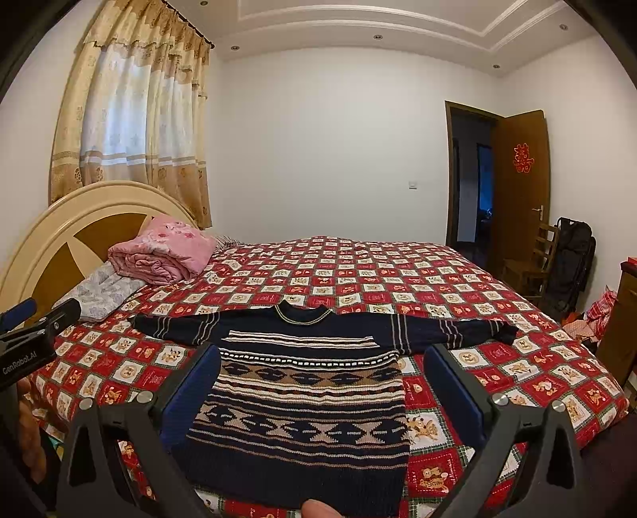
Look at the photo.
From where the picture was taken, the surface at (291, 329) is about 65 cm away.
The camera is separated from the surface at (432, 405) by 36 cm.
Relative to the camera, the surface at (339, 148) sits at a depth of 220 cm.
